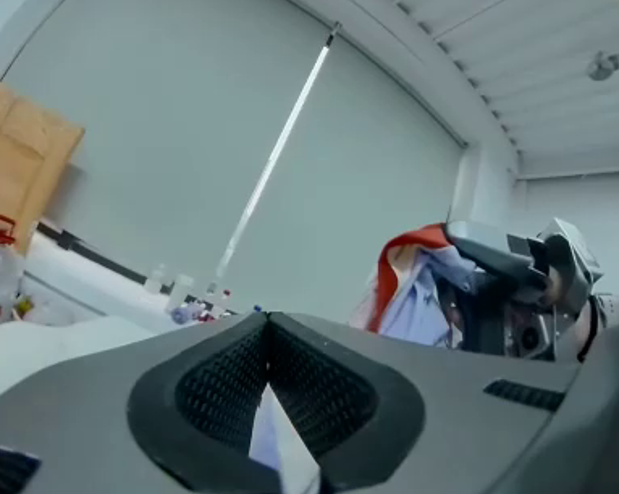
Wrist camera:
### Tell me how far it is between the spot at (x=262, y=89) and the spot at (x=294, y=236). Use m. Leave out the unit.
1.01

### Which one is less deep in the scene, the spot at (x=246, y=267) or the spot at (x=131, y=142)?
spot at (x=131, y=142)

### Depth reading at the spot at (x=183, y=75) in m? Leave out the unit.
1.10

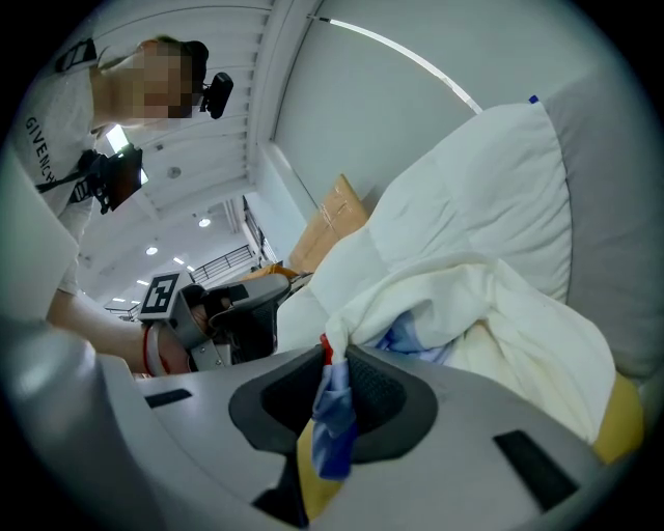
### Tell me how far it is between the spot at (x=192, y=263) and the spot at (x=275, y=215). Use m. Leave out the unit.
5.77

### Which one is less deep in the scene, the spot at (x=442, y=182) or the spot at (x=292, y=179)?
spot at (x=442, y=182)

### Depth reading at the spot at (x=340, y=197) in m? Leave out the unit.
1.25

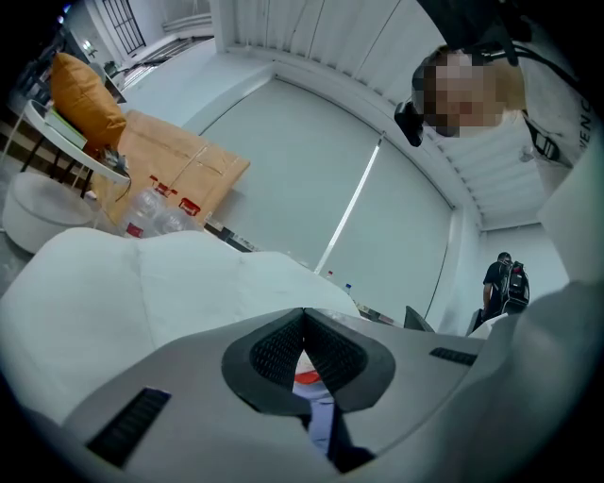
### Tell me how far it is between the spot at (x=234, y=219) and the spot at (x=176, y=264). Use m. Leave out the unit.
1.07

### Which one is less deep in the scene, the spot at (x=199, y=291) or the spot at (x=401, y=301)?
spot at (x=199, y=291)

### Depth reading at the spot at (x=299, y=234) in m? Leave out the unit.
1.31

